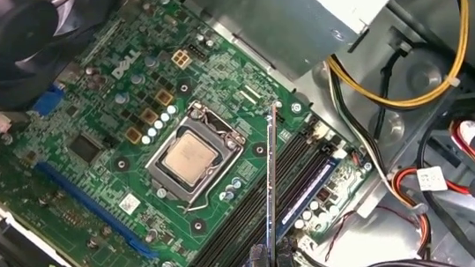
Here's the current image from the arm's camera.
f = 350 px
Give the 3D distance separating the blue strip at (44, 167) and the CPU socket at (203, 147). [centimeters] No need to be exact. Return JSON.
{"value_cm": 12}
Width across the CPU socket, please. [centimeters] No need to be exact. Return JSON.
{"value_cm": 5}
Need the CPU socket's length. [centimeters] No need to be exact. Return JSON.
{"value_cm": 7}
